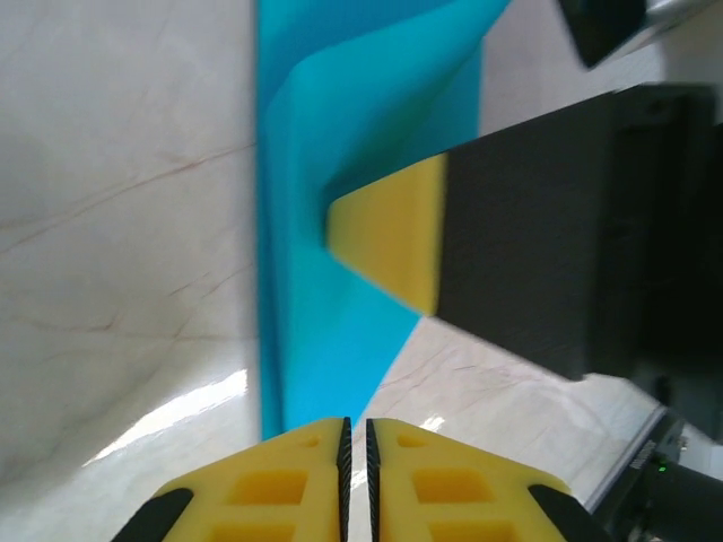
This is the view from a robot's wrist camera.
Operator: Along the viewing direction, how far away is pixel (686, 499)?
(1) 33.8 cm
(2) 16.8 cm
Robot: 1
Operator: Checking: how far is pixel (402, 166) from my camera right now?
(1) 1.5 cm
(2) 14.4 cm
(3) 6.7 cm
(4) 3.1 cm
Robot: 2
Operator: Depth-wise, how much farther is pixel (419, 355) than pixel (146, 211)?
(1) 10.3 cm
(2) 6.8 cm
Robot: 2
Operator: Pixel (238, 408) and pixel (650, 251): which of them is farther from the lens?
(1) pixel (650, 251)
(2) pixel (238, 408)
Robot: 2
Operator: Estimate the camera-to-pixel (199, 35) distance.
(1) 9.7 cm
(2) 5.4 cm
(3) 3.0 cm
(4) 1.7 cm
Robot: 1
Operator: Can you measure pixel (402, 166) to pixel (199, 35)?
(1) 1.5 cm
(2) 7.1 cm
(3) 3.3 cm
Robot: 2
